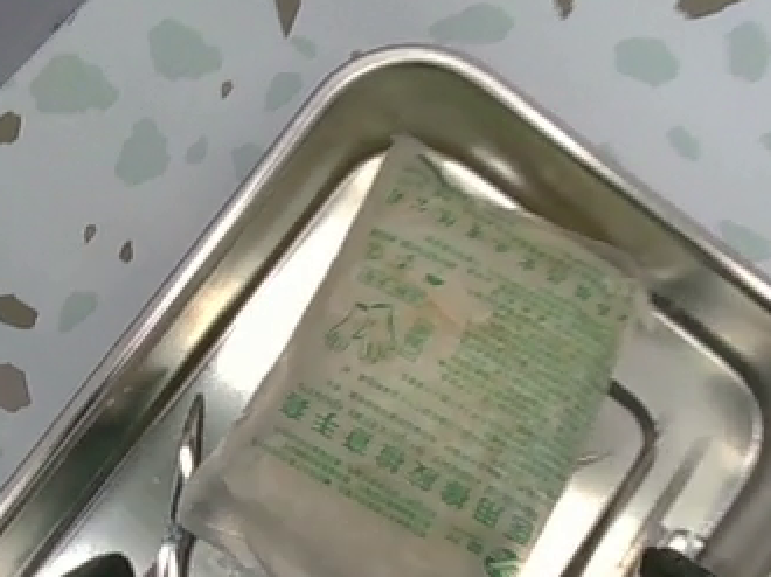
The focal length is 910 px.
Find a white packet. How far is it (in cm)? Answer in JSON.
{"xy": [393, 466], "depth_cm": 22.0}
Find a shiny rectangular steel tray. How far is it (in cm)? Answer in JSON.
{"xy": [732, 433], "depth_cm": 25.9}
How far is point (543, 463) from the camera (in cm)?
22.2
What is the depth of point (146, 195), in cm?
25.6
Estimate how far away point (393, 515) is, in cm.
21.9
